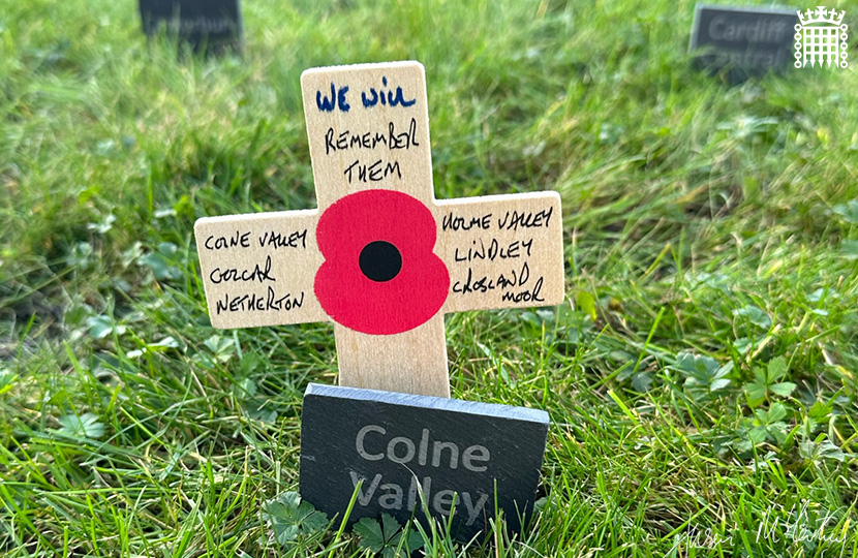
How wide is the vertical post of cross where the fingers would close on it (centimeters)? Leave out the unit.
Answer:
2.1
